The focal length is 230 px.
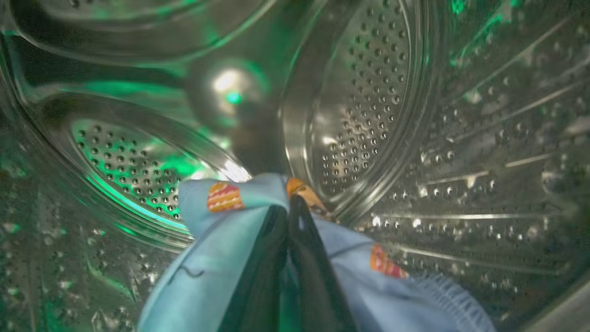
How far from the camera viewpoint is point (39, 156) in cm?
24.2
